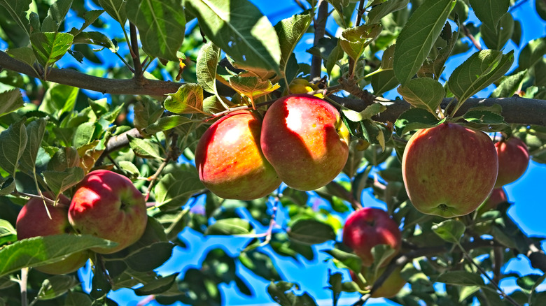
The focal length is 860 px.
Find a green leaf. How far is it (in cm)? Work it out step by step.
Pixel: (478, 73)
Edges: (451, 91), (512, 51)
Size in pixels = √((512 − 451)² + (91 − 51)²) = 73 px
Physical size ≈ 5.7 cm
Distance = focal length × physical size ÷ size in pixels = 860 × 5.7 ÷ 73 = 67.2 cm
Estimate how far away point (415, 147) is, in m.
0.707
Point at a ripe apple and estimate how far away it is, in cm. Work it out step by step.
Pixel: (449, 170)
Edges: (406, 190), (494, 148)
Size in pixels = √((494 − 406)² + (190 − 148)²) = 98 px
Physical size ≈ 7.9 cm
Distance = focal length × physical size ÷ size in pixels = 860 × 7.9 ÷ 98 = 69.3 cm
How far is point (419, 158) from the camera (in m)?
0.697
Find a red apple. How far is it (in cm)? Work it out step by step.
Pixel: (304, 141)
Edges: (285, 96), (323, 185)
Size in pixels = √((323 − 285)² + (185 − 96)²) = 97 px
Physical size ≈ 7.4 cm
Distance = focal length × physical size ÷ size in pixels = 860 × 7.4 ÷ 97 = 65.6 cm
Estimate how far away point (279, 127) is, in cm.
66.0
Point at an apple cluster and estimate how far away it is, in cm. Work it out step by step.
Pixel: (274, 149)
Edges: (197, 167), (348, 130)
Size in pixels = √((348 − 197)² + (167 − 130)²) = 155 px
Physical size ≈ 12.2 cm
Distance = focal length × physical size ÷ size in pixels = 860 × 12.2 ÷ 155 = 67.7 cm
